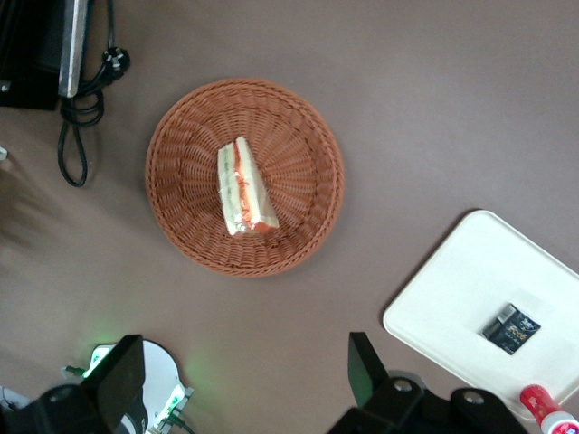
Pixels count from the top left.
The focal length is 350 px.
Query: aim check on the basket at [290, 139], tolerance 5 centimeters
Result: no
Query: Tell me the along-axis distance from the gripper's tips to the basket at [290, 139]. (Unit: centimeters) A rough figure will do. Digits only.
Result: 40
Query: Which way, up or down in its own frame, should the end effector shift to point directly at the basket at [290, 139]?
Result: up
